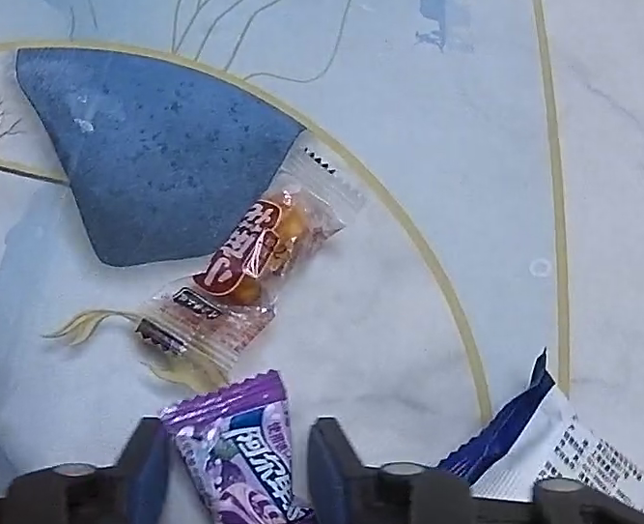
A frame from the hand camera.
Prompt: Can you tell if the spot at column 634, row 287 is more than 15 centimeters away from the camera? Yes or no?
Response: Yes.

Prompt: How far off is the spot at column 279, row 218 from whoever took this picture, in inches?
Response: 7.1 inches.

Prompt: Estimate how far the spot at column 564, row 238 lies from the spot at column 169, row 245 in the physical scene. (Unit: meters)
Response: 0.117 meters.

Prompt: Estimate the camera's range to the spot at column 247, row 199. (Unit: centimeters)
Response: 19.7 centimeters.

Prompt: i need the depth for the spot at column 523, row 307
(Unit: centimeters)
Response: 19.9 centimeters.

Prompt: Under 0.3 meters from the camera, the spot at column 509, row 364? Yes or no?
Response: Yes.

